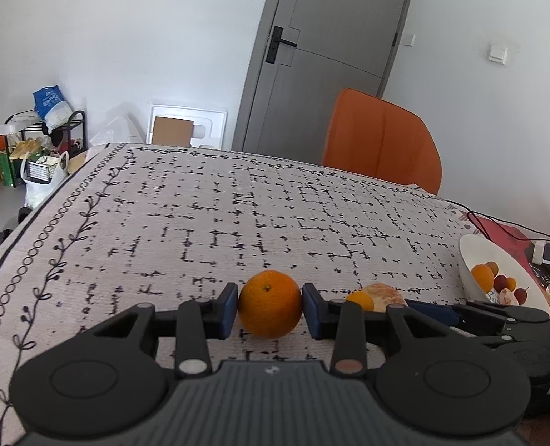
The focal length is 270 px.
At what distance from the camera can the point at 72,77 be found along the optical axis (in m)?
1.11

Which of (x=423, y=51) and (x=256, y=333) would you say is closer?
(x=256, y=333)

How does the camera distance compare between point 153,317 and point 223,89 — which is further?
point 223,89

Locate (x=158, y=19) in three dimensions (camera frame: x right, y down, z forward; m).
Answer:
(-0.654, -1.162, 1.063)

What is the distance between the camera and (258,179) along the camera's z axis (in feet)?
1.17

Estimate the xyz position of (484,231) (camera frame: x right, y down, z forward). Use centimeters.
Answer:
(46.8, 1.6, 45.8)

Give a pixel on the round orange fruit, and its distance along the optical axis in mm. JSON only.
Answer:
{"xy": [269, 303], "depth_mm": 130}

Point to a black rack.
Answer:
[45,137]

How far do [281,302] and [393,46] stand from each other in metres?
1.87

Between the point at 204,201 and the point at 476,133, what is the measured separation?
1.16 m

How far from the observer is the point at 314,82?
1.44 metres

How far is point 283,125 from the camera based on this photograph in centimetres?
157.5

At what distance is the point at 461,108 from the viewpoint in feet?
3.02

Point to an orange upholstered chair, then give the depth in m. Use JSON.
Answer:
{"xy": [381, 137], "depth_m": 0.737}

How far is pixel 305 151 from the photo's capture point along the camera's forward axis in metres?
1.69

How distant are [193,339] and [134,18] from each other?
172.9 cm

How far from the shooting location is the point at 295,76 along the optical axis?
140.7cm

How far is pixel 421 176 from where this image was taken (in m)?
0.77

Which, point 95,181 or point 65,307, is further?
point 95,181

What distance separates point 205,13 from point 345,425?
1666 millimetres

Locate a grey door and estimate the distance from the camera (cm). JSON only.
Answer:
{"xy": [327, 59], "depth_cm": 136.5}
